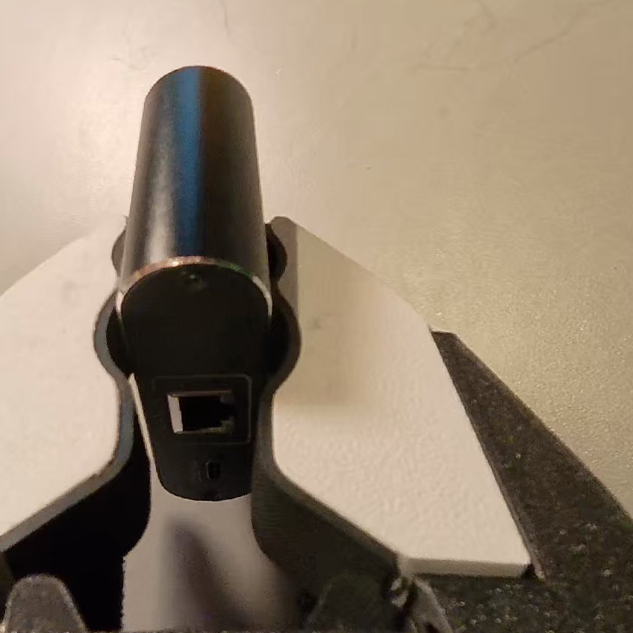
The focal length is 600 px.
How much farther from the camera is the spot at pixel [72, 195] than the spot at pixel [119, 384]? I'd say 11.3 centimetres.
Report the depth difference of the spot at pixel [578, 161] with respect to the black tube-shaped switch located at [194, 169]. 6.9 centimetres more distance.
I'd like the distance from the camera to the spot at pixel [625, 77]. The depth is 16.0 centimetres.
